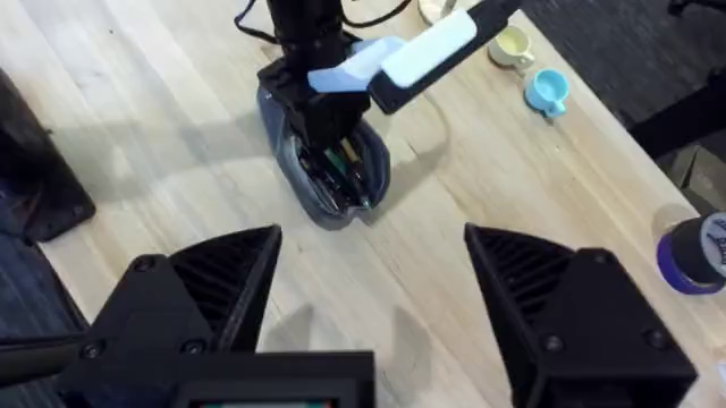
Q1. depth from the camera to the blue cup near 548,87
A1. 63.3 centimeters

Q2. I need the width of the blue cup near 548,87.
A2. 6.4 centimeters

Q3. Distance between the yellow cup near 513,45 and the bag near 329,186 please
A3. 37.0 centimeters

